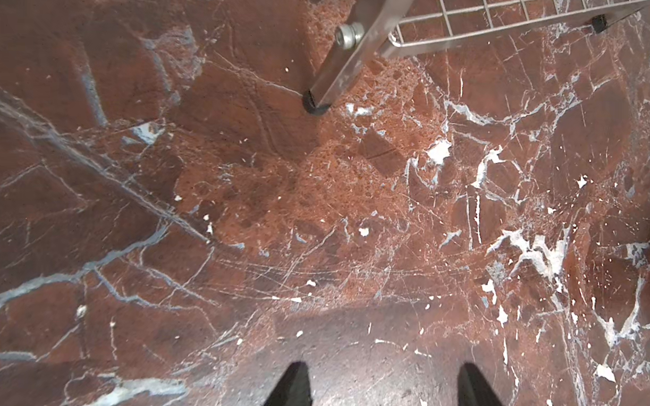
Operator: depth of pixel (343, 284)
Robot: 21.7 centimetres.
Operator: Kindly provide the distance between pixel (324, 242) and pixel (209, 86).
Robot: 10.1 centimetres.
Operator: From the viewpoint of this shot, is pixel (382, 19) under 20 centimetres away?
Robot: Yes.
